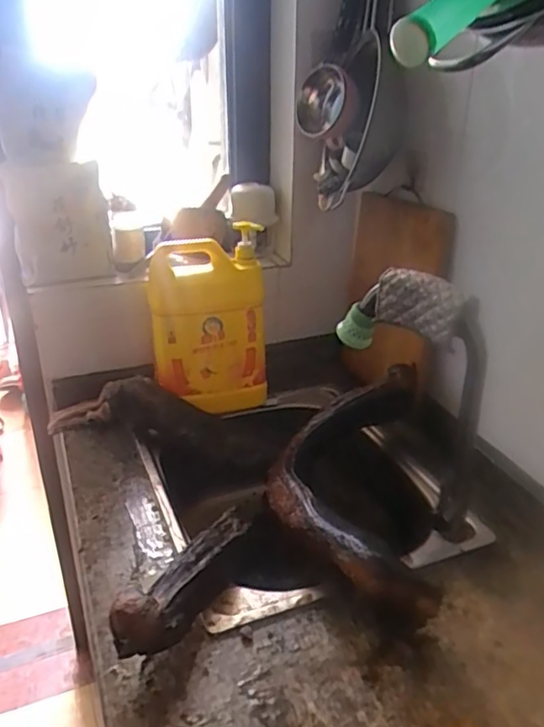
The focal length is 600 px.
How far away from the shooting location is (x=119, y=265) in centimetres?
106.6

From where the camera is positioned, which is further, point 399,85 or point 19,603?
point 19,603

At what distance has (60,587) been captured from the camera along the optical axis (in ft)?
5.302

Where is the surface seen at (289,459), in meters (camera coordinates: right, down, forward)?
(0.025, 0.135, 0.848)

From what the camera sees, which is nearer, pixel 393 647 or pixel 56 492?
pixel 393 647

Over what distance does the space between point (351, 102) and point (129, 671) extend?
0.870 m

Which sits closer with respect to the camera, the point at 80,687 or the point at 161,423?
the point at 161,423

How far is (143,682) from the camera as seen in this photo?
598 millimetres

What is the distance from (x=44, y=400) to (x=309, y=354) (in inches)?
20.32

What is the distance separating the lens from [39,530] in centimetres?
182.7

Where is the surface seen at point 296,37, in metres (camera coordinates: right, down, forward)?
(0.043, -0.577, 1.058)

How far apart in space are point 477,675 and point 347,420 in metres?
0.428

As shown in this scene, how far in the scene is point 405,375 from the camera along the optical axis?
95.3 cm

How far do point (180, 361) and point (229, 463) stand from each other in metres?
0.184

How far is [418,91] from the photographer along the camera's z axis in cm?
89.3

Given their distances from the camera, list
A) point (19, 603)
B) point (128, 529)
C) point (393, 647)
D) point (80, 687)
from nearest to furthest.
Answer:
point (393, 647) < point (128, 529) < point (80, 687) < point (19, 603)

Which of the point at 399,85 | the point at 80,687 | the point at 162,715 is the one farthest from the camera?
the point at 80,687

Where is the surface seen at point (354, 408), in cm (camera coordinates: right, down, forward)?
(13.2, 7.2, 96.0)

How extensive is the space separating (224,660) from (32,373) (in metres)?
0.644

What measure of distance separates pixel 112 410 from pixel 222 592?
0.403 metres

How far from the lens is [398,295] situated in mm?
737

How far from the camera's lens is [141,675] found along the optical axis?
0.605 m

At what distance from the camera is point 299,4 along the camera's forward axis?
102.3 cm
